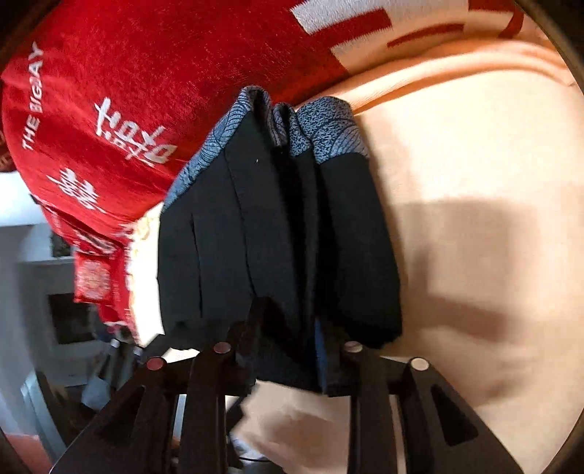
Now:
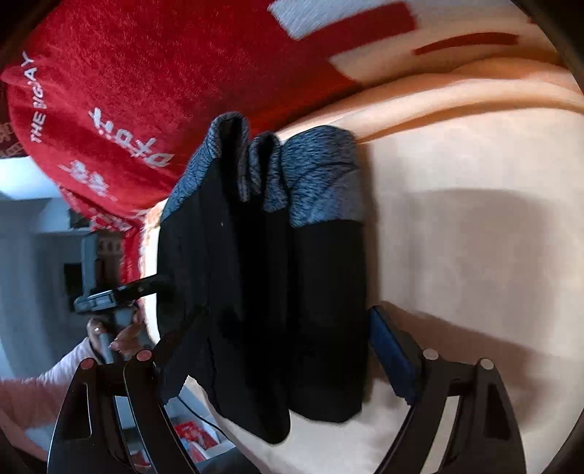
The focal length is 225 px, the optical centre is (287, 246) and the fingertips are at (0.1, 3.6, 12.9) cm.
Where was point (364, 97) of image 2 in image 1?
[352, 80]
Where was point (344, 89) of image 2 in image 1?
[336, 77]
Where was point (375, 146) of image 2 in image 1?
[366, 115]
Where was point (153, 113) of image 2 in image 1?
[170, 99]
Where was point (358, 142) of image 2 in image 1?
[353, 113]
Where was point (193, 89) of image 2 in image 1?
[216, 72]
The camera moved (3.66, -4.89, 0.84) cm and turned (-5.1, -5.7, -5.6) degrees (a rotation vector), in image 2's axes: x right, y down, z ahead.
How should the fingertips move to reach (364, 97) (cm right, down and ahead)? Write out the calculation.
Same point in image 1: (352, 80)
Lens distortion: too large to triangulate
Depth by eye ≈ 11.7 cm
Right of the camera ≈ 5.0 cm
Down from the camera ≈ -9.8 cm
From the fingertips = (right, down, depth) − fingertips = (5.0, -9.8, 11.7) − (0.1, 3.6, 12.9) = (4.9, -13.4, -1.2) cm
Is that point where the fingertips would close? no
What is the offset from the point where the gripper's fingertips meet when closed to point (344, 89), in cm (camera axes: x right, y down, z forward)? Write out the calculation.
Same point in image 1: (336, 77)
Lens distortion: too large to triangulate
Depth by eye ≈ 11.8 cm
Right of the camera ≈ 3.7 cm
Down from the camera ≈ -10.3 cm
From the fingertips = (right, down, depth) − fingertips = (3.7, -10.3, 11.8) − (0.1, 3.6, 12.9) = (3.6, -13.9, -1.1) cm
Is that point where the fingertips would close? no
